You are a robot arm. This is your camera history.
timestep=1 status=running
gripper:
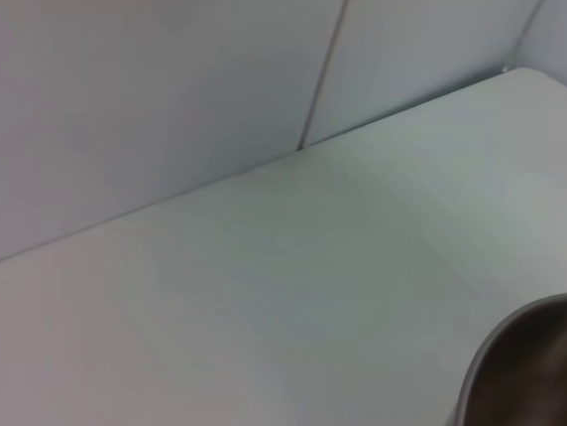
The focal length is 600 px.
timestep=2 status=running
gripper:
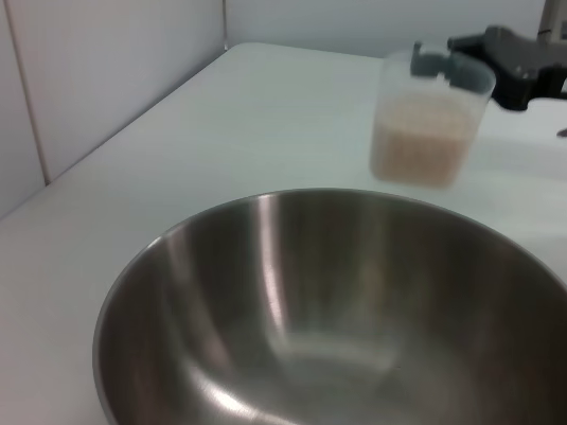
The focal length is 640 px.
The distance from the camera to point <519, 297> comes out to 34.2 cm.
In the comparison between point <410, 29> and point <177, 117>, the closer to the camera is point <177, 117>.
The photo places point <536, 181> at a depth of 56.0 cm.
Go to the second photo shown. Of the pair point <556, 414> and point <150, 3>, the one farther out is point <150, 3>.
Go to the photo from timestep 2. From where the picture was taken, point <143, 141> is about 61.9 cm away.
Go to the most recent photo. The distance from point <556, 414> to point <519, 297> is 6.3 cm.
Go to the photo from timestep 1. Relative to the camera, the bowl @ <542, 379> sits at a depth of 29.4 cm.
